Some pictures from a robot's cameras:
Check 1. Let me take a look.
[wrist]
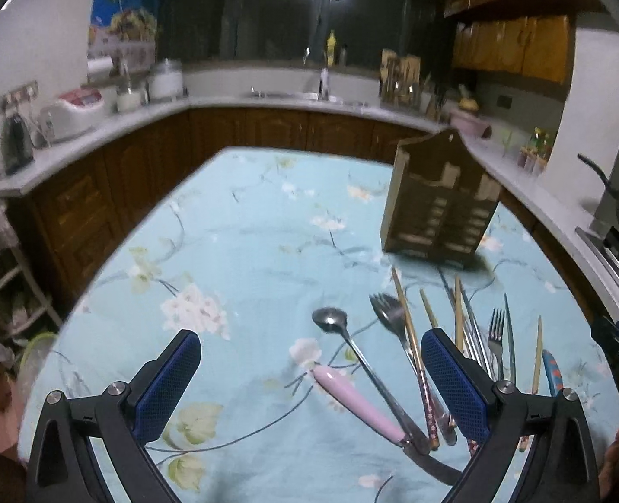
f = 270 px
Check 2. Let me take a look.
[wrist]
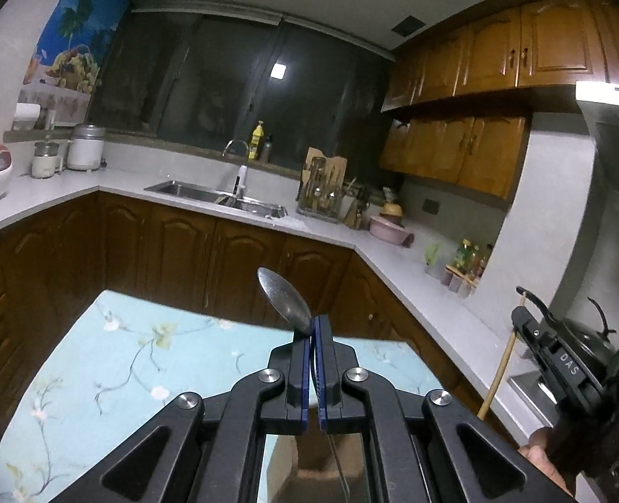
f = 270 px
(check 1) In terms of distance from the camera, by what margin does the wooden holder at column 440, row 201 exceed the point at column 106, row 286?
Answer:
It's 0.054 metres farther away.
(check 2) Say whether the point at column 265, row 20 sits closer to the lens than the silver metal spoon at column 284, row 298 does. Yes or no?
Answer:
No.
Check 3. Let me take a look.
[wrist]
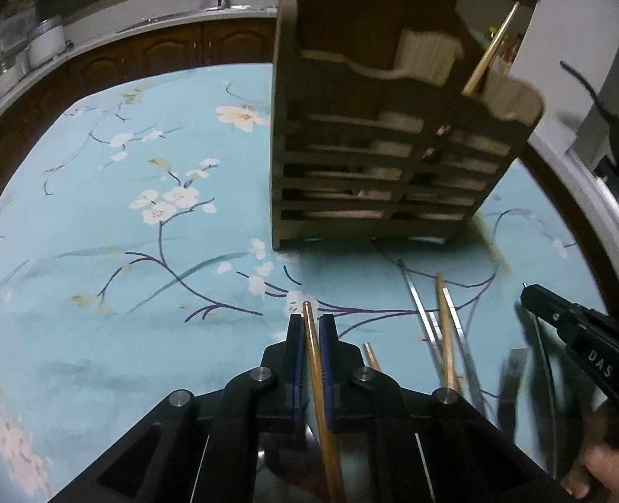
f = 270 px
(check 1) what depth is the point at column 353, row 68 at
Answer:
Around 1.634 metres.
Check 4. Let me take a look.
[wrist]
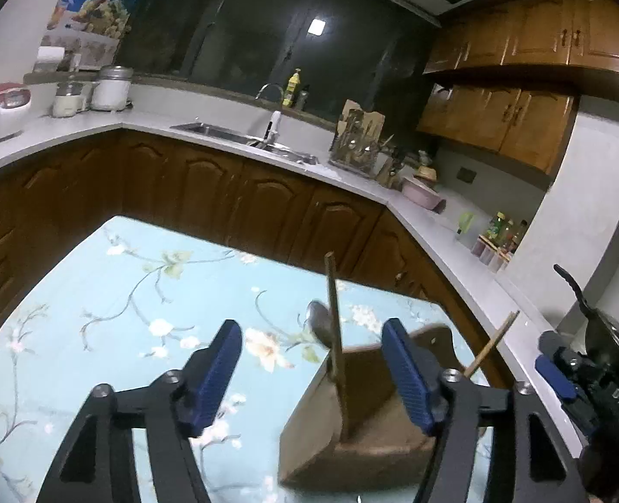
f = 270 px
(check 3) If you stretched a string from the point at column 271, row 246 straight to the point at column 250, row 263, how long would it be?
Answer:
The distance is about 0.019 metres.
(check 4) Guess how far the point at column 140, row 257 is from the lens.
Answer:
I'd estimate 0.387 metres.
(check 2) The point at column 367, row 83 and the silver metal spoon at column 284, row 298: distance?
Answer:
I get 2.093 metres.
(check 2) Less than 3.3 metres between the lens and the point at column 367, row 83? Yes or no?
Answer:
Yes.
